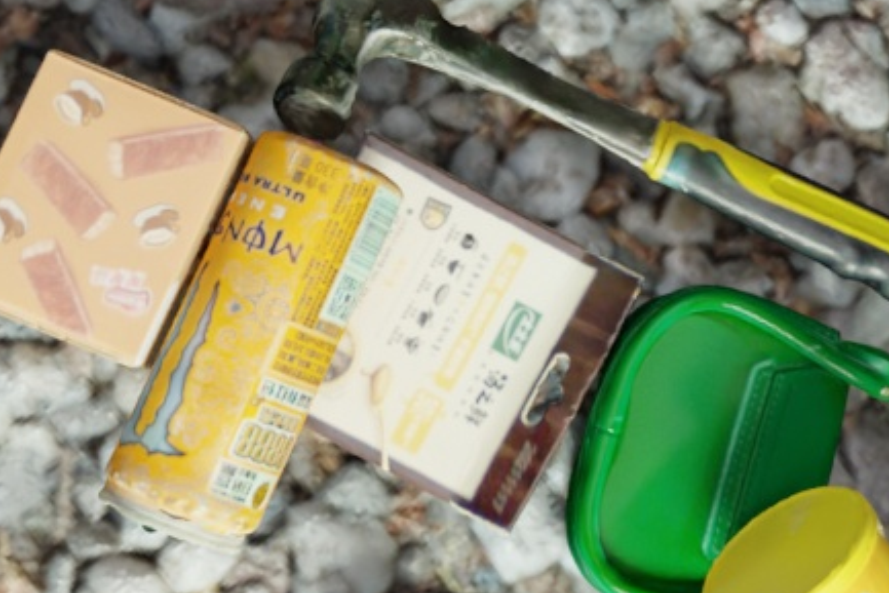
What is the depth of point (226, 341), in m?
0.74
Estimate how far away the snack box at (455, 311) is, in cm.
73.9
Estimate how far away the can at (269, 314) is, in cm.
68.5
